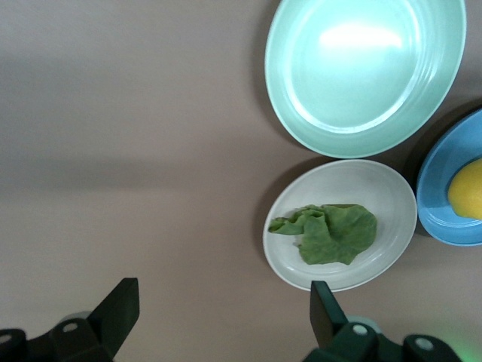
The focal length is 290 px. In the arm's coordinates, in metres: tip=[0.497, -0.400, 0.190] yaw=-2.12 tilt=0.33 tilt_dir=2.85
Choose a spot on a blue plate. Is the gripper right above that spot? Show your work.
Blue plate: pixel (459, 147)
Spot straight below the gripper: (219, 171)
Error right in the picture ~ 0.289 m
Error up in the picture ~ 0.020 m
Picture right, in the arm's axes = (cos(yaw), sin(yaw)) = (cos(-2.12), sin(-2.12)) = (-0.522, -0.853)
Picture up, in the arm's axes = (-sin(yaw), cos(yaw)) = (0.853, -0.522)
Move = error right * picture right + error up * picture up = 0.289 * (-0.522, -0.853) + 0.020 * (0.853, -0.522) = (-0.134, -0.257) m
Goal = tip + move = (0.497, -0.400) + (-0.134, -0.257) = (0.363, -0.657) m
Distance to move = sqrt((-0.134)**2 + (-0.257)**2) = 0.290 m
Lined up (within 0.02 m)? 0.290 >= 0.02, so no
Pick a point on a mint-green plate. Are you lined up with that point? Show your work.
Mint-green plate: pixel (360, 71)
Spot straight below the gripper: (219, 171)
Error right in the picture ~ 0.155 m
Error up in the picture ~ 0.108 m
Picture right, in the arm's axes = (cos(yaw), sin(yaw)) = (cos(-2.12), sin(-2.12)) = (-0.522, -0.853)
Picture up, in the arm's axes = (-sin(yaw), cos(yaw)) = (0.853, -0.522)
Move = error right * picture right + error up * picture up = 0.155 * (-0.522, -0.853) + 0.108 * (0.853, -0.522) = (0.011, -0.189) m
Goal = tip + move = (0.497, -0.400) + (0.011, -0.189) = (0.508, -0.589) m
Distance to move = sqrt(0.011**2 + (-0.189)**2) = 0.189 m
Lined up (within 0.02 m)? 0.189 >= 0.02, so no
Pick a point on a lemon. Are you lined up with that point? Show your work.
Lemon: pixel (465, 185)
Spot straight below the gripper: (219, 171)
Error right in the picture ~ 0.288 m
Error up in the picture ~ -0.019 m
Picture right, in the arm's axes = (cos(yaw), sin(yaw)) = (cos(-2.12), sin(-2.12)) = (-0.522, -0.853)
Picture up, in the arm's axes = (-sin(yaw), cos(yaw)) = (0.853, -0.522)
Move = error right * picture right + error up * picture up = 0.288 * (-0.522, -0.853) + (-0.019) * (0.853, -0.522) = (-0.167, -0.236) m
Goal = tip + move = (0.497, -0.400) + (-0.167, -0.236) = (0.330, -0.636) m
Distance to move = sqrt((-0.167)**2 + (-0.236)**2) = 0.289 m
Lined up (within 0.02 m)? 0.289 >= 0.02, so no
